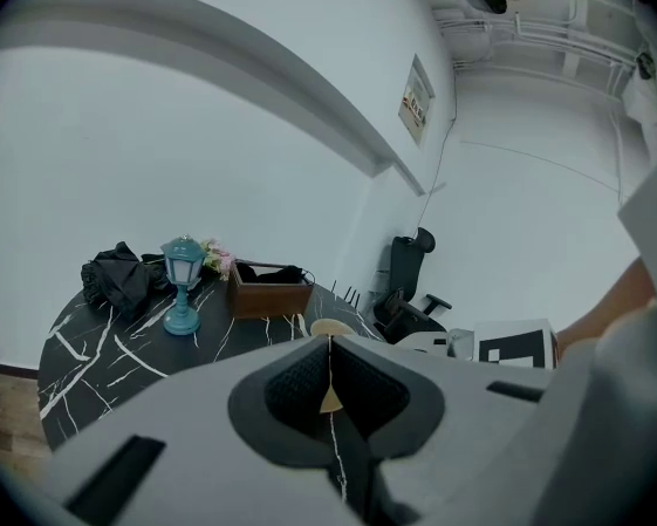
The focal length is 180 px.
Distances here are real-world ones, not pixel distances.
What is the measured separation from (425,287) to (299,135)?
58.80 inches

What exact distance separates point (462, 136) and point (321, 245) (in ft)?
5.542

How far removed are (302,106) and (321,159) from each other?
0.255 metres

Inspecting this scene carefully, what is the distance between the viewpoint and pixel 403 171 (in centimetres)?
109.4

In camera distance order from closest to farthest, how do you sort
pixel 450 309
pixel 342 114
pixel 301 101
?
1. pixel 301 101
2. pixel 342 114
3. pixel 450 309

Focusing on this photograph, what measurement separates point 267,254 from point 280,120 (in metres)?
0.574

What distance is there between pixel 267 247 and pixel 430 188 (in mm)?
1484

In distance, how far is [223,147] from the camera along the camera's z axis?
18.49 inches

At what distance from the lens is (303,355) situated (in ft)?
0.270

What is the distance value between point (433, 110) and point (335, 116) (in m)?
0.995

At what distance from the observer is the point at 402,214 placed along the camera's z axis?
1337mm

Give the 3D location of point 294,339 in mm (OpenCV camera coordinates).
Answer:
(-78, 179, 394)

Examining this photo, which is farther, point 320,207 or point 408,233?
point 408,233

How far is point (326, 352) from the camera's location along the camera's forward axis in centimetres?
10.0

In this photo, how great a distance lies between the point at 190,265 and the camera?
243 millimetres

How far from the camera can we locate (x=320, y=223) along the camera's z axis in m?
0.925

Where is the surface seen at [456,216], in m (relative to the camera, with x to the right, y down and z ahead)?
(1.091, -0.384, 1.290)

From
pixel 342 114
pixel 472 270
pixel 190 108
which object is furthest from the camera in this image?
pixel 472 270

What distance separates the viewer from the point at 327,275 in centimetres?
116.0

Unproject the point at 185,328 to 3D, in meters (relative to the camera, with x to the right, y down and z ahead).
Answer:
(-0.271, 0.130, 0.275)

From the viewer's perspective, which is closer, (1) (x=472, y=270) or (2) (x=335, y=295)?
(2) (x=335, y=295)

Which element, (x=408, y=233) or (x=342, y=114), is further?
(x=408, y=233)

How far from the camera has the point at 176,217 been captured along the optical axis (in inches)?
18.42
